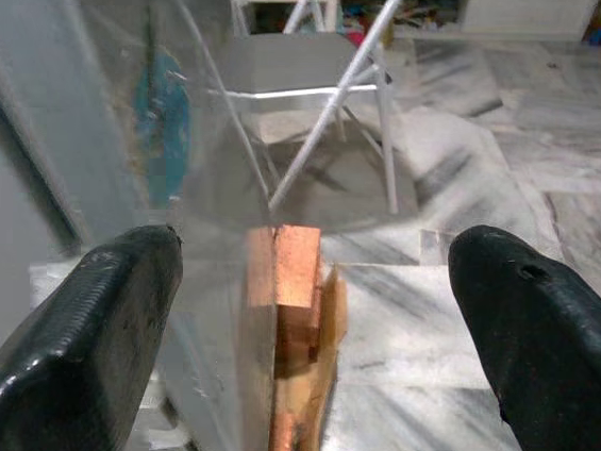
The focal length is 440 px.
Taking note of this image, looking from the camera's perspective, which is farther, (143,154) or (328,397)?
(328,397)

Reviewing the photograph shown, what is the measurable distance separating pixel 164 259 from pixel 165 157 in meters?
0.13

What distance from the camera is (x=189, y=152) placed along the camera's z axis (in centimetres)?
25.8

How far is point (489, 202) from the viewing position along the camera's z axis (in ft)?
4.22

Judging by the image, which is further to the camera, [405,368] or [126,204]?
[405,368]

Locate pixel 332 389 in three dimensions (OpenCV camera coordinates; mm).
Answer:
(63, 331, 874)

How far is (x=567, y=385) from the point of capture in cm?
6.4

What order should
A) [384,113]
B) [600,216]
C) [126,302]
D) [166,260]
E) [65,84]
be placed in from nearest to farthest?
[126,302], [166,260], [65,84], [384,113], [600,216]

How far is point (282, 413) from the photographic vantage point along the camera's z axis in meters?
0.78

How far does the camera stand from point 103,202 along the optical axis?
0.582ft

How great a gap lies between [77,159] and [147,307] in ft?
0.38

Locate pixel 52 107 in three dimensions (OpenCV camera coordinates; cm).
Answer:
(-9.2, -4.3, 15.6)

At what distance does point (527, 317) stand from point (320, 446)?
829 mm

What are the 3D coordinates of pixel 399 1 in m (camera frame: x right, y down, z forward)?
(0.187, -0.426, 0.825)

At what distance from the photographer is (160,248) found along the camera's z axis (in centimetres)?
8.9

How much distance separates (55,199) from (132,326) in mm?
141

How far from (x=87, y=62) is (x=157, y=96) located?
0.06 m

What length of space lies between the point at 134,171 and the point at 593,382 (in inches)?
6.44

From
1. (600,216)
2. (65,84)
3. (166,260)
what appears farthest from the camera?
(600,216)

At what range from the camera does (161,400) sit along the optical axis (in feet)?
1.04

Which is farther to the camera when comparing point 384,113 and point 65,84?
point 384,113

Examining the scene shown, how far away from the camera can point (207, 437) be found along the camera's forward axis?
36.7 cm

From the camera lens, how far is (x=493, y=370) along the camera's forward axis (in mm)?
85
